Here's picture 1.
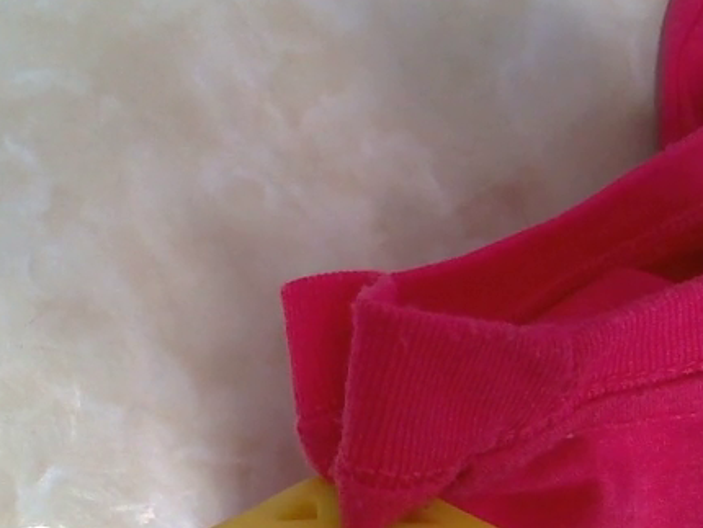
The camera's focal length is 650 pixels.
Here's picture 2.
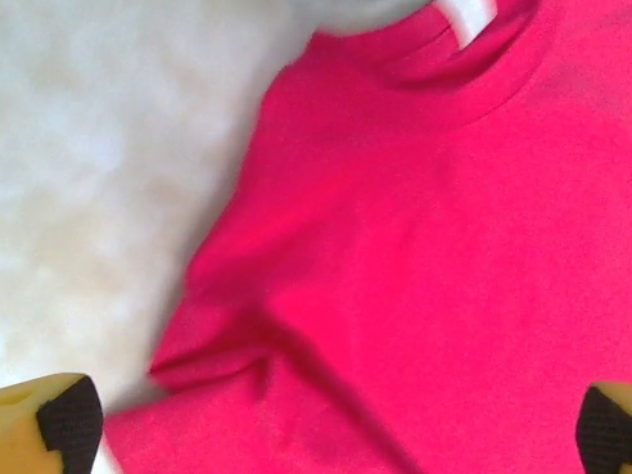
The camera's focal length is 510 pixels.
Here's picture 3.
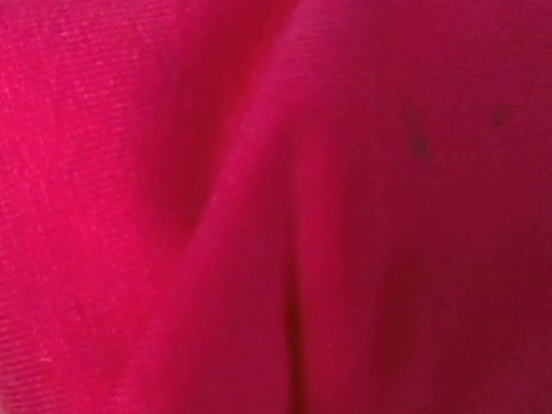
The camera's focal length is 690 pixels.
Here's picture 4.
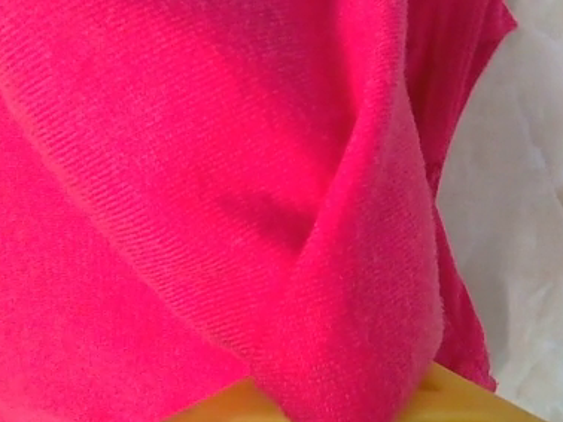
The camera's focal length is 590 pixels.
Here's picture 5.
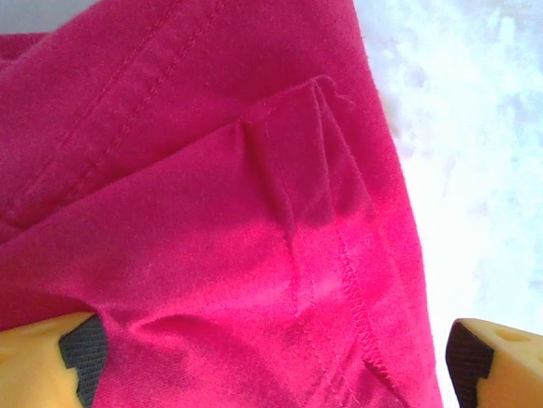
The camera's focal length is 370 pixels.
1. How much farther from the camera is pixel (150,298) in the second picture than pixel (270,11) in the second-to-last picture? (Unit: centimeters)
12.5
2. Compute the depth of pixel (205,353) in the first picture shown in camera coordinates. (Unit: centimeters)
16.3
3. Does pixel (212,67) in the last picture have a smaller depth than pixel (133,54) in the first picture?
yes
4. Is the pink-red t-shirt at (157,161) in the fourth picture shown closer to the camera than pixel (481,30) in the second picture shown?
yes
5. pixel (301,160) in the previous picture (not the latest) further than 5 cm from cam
yes
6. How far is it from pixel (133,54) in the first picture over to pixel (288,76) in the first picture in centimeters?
3.9
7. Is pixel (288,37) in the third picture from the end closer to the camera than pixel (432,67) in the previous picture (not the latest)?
yes
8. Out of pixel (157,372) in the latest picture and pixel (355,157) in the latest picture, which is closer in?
pixel (157,372) in the latest picture
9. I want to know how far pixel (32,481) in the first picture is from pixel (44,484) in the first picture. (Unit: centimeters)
0.3
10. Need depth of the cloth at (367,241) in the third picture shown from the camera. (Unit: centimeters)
8.3
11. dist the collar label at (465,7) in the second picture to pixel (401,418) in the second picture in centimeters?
20.2
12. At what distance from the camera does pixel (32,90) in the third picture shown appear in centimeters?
6.9
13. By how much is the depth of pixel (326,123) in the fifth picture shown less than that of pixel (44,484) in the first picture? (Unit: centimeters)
2.7
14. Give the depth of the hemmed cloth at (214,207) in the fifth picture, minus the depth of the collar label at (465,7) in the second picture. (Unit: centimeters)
-13.8
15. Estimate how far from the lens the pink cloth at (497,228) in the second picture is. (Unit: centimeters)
24.9
